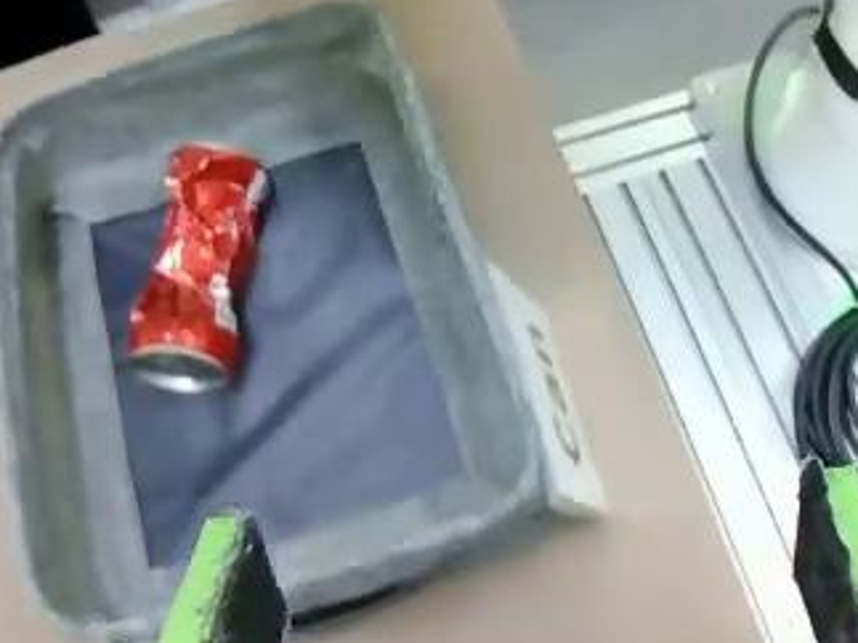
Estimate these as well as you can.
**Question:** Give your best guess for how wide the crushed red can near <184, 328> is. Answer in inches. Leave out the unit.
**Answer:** 1.9

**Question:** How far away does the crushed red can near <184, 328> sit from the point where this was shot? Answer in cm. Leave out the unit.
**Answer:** 43.4

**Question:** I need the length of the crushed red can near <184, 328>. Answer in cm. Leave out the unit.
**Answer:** 12.2

